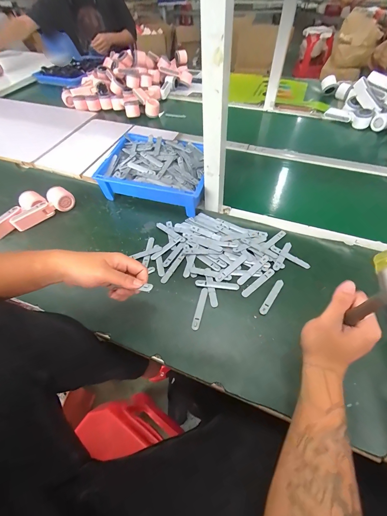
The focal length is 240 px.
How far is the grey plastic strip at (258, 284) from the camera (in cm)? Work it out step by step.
Edges: (242, 296), (273, 270)
Real span ~ 9.1 cm
Span in pixels = sqrt((273 - 242)**2 + (296 - 270)**2) = 40 px
Distance = focal length * real span / span in pixels = 240 * 9.1 / 40 = 54.6 cm
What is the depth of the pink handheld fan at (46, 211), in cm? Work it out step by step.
Edges: (10, 222), (72, 194)
Real span ~ 19.4 cm
Span in pixels = sqrt((72 - 10)**2 + (222 - 194)**2) = 68 px
Distance = focal length * real span / span in pixels = 240 * 19.4 / 68 = 68.5 cm
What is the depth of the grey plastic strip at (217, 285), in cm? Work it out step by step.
Edges: (195, 282), (239, 287)
Real span ~ 9.9 cm
Span in pixels = sqrt((239 - 195)**2 + (287 - 282)**2) = 44 px
Distance = focal length * real span / span in pixels = 240 * 9.9 / 44 = 54.0 cm
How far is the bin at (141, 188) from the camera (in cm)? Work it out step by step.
Edges: (109, 155), (195, 215)
Real span ~ 30.8 cm
Span in pixels = sqrt((195 - 109)**2 + (215 - 155)**2) = 105 px
Distance = focal length * real span / span in pixels = 240 * 30.8 / 105 = 70.4 cm
